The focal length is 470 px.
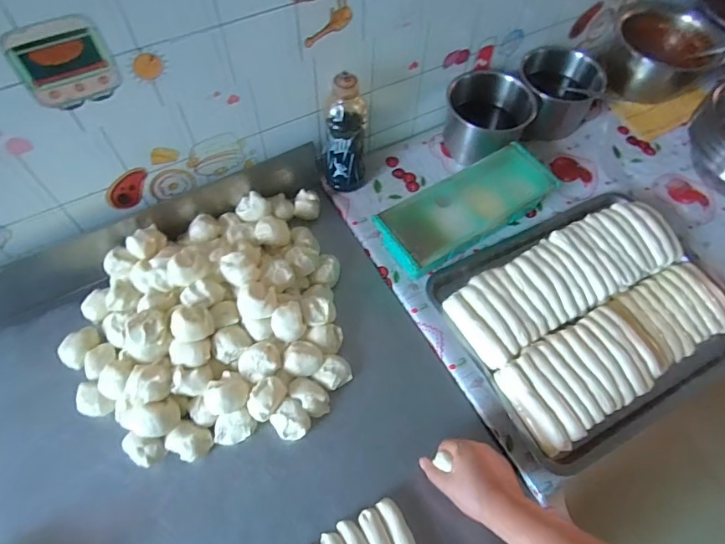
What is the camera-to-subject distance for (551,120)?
0.883 meters

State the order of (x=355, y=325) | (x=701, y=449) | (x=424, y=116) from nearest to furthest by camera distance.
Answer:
1. (x=355, y=325)
2. (x=424, y=116)
3. (x=701, y=449)

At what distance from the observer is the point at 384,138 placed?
87.3 cm

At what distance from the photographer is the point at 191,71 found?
58.1 centimetres

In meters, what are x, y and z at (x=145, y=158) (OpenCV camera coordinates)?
(-0.305, -0.159, 0.653)

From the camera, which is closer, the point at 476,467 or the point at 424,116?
the point at 476,467

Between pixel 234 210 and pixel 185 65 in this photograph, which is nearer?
pixel 185 65

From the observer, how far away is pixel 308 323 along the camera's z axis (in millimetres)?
676

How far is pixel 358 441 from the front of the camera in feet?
2.050

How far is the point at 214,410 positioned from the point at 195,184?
34.9 centimetres

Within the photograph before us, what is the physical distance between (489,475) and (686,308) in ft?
1.426

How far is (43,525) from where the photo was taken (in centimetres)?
58.7

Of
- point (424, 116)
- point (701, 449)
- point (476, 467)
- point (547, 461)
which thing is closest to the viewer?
point (476, 467)

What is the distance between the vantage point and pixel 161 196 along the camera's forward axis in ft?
2.347

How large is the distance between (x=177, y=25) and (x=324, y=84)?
235 mm

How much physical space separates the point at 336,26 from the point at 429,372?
0.506 meters

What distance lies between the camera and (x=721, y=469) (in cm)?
147.2

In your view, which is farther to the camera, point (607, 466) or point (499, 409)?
point (607, 466)

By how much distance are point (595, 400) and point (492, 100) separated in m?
0.567

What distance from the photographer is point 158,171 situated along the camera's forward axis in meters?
0.681

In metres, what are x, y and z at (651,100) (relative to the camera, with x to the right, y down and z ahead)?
(0.594, -0.353, 0.956)

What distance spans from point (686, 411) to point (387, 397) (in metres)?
1.373

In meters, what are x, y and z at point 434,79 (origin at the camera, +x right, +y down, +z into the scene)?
(0.130, -0.344, 0.832)
